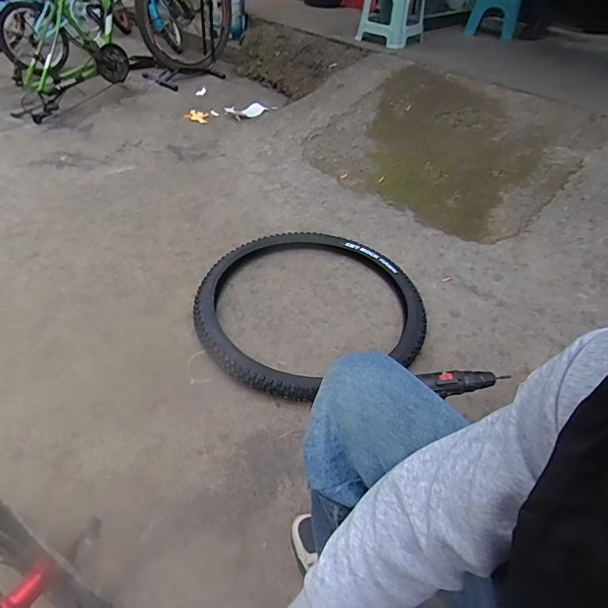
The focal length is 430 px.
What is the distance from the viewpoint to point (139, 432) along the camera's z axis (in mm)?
1009

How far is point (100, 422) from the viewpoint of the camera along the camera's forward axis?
102.0 centimetres

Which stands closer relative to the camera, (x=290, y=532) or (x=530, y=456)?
(x=530, y=456)

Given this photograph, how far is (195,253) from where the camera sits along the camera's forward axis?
1.491 meters

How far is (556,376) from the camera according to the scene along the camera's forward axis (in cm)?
30.0

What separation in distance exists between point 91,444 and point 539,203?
1.722 metres

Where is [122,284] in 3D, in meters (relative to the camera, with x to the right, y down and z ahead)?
(-0.588, -0.064, 1.375)

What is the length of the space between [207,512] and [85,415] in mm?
400

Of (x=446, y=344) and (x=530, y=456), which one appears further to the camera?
(x=446, y=344)

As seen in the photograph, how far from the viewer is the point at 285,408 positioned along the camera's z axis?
1055 mm

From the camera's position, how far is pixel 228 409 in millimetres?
1056

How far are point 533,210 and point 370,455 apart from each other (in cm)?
151.1

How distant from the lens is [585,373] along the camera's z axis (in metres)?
0.283

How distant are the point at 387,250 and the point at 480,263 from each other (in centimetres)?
33.3

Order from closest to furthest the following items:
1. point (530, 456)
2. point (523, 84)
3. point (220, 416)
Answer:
point (530, 456)
point (220, 416)
point (523, 84)

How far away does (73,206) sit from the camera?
167.0cm

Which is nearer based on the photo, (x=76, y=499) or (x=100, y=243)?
(x=76, y=499)

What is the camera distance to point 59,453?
3.063ft

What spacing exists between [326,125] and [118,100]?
1.208 meters

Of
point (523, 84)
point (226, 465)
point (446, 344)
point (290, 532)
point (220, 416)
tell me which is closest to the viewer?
point (290, 532)

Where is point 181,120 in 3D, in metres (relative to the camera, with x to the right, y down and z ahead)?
(-0.659, -0.992, 2.295)

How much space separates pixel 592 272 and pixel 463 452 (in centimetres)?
134.8

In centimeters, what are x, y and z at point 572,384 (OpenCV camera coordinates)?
(18.1, 5.4, 28.7)
